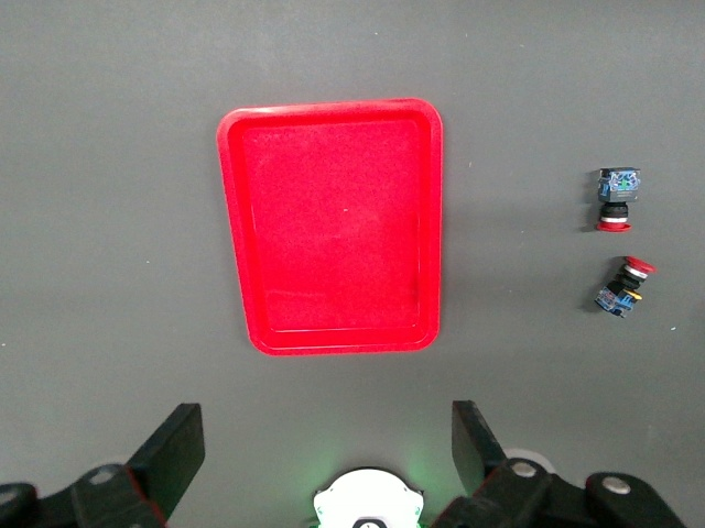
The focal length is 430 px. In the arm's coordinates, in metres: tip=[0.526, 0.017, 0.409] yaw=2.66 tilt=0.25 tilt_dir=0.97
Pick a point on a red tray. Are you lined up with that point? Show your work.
Red tray: at (332, 224)
Going straight down, the gripper lands at: (356, 210)
Offset right in the image: about -0.032 m
Offset up in the image: about -0.018 m
Image right, in the arm's axes = (cos(yaw), sin(yaw)) = (cos(2.66), sin(2.66)) = (-0.886, 0.463)
Image up, in the arm's axes = (-sin(yaw), cos(yaw)) = (-0.463, -0.886)
Move = offset right * image right + offset up * image up = -0.032 * (-0.886, 0.463) + (-0.018) * (-0.463, -0.886) = (0.037, 0.001) m
Target = tip + move = (0.526, 0.017) + (0.037, 0.001) = (0.563, 0.018) m
Distance to move = sqrt(0.037^2 + 0.001^2) = 0.037 m
Lined up (within 0.02 m)? 0.037 >= 0.02, so no
